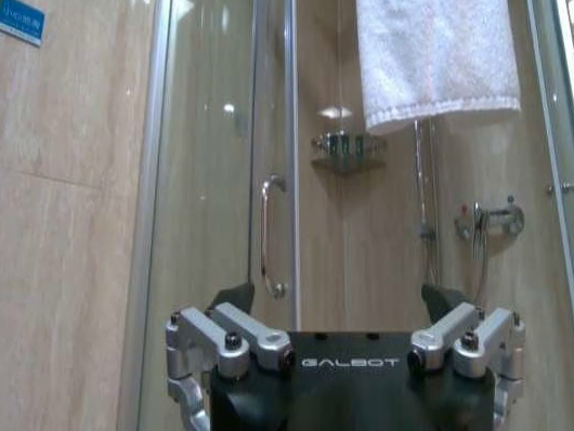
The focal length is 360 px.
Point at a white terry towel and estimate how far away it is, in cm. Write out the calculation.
Pixel: (436, 49)
Edge pixels: (358, 23), (507, 12)
Apparent size = sqrt((507 - 358)^2 + (23 - 12)^2) = 149 px
Real size: about 20.8 cm
Distance = focal length * real size / apparent size = 360 * 20.8 / 149 = 50.3 cm
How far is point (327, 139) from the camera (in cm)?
141.1
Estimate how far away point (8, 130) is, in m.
0.66
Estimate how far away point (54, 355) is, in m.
0.67
